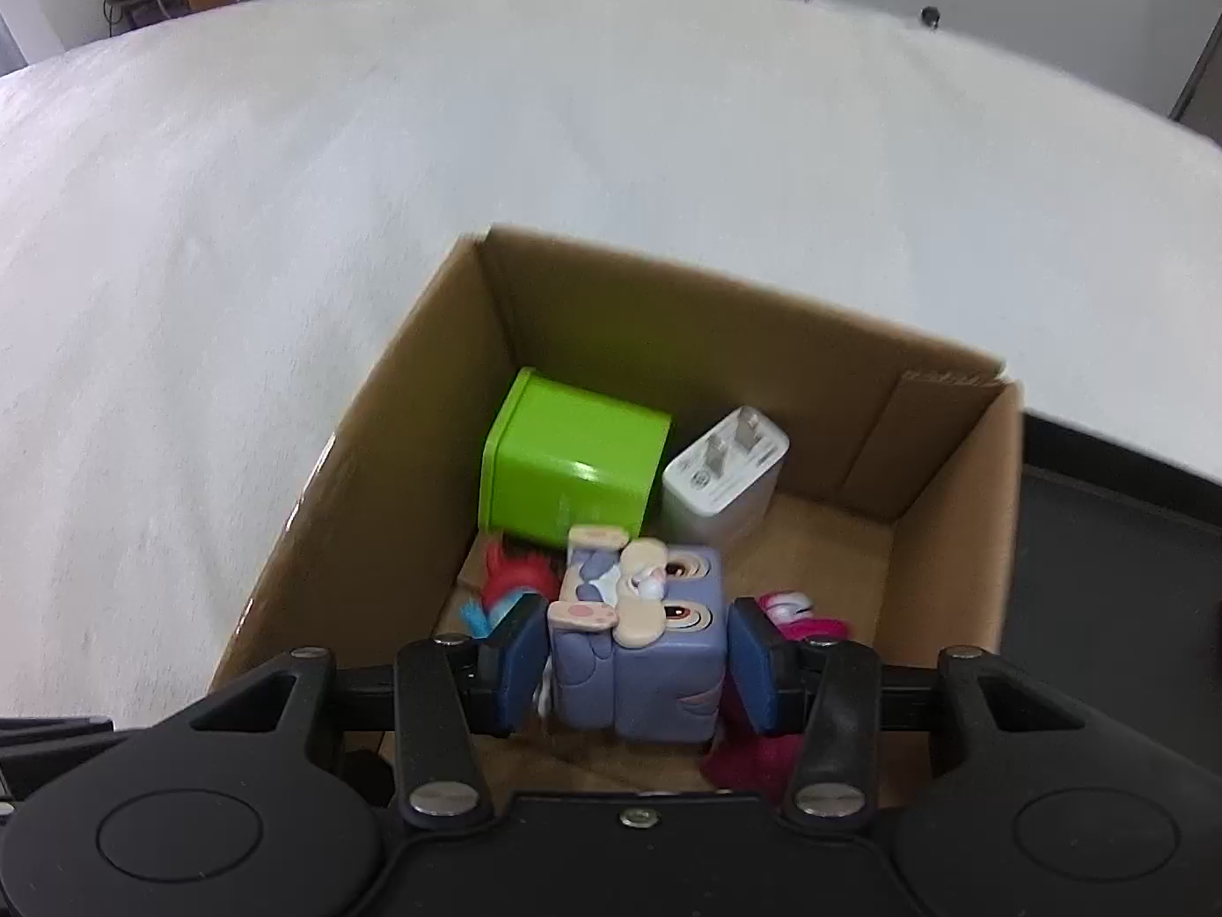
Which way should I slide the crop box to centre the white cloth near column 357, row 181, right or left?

Left

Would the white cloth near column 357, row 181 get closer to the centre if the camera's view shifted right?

No

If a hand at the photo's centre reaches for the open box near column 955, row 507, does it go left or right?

Right

